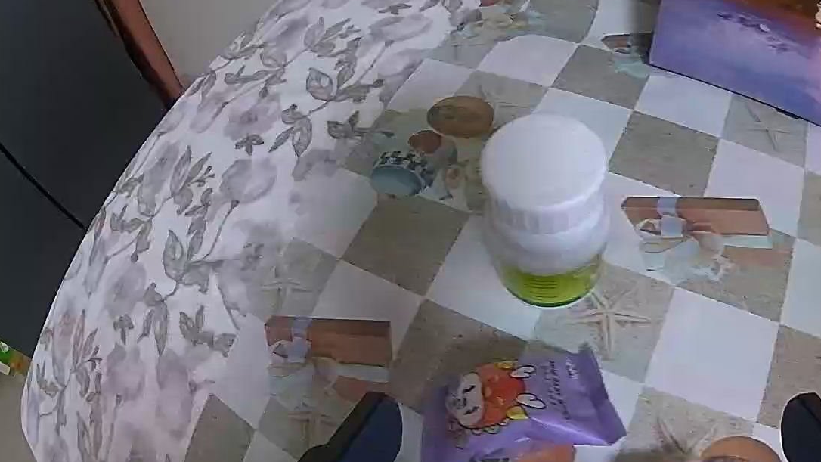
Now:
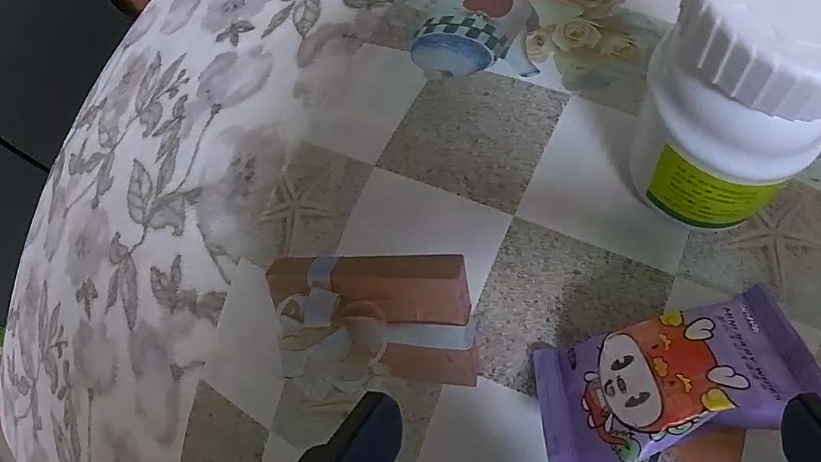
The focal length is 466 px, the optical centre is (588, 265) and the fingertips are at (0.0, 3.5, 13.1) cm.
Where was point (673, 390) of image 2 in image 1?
[492, 405]
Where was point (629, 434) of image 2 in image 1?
[462, 431]
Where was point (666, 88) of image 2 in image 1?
[489, 218]
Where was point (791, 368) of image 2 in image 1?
[595, 404]
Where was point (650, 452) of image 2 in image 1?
[479, 448]
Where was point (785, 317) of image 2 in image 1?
[599, 370]
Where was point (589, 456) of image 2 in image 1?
[442, 446]
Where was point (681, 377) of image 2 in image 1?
[498, 398]
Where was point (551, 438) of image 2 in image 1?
[424, 437]
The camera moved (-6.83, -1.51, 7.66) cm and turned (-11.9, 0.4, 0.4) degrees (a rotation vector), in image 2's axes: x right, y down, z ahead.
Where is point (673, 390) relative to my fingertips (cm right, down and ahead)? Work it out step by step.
Same point in image 1: (492, 405)
Lens distortion: small
With the camera's turn undone = (492, 405) rotated by (11.9, -0.4, -0.4) degrees = (493, 305)
Shift in x = 493 − 673 = -180 px
Pixels from centre = 493 − 588 = -95 px
Depth = (focal length × move right − pixels from centre × move ahead) / shift = (466 × (-6.83) − (-95) × 7.66) / (-180) = (-3182.78 − (-727.7)) / (-180) = -2455.08 / (-180) = 13.6 cm
Right of the camera ≈ 2.6 cm
Down from the camera ≈ 3.8 cm
From the fingertips = (right, down, depth) − fingertips = (2.6, 3.8, 13.6) − (0.0, 3.5, 13.1) = (2.6, 0.3, 0.5) cm
Between the fingers? maybe
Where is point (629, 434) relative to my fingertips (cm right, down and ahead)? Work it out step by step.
Same point in image 1: (462, 431)
Lens distortion: too large to triangulate
Estimated depth ≈ 12.5 cm
Right of the camera ≈ 1.1 cm
Down from the camera ≈ 4.8 cm
From the fingertips = (right, down, depth) − fingertips = (1.1, 4.8, 12.5) − (0.0, 3.5, 13.1) = (1.1, 1.3, -0.6) cm
Between the fingers? maybe
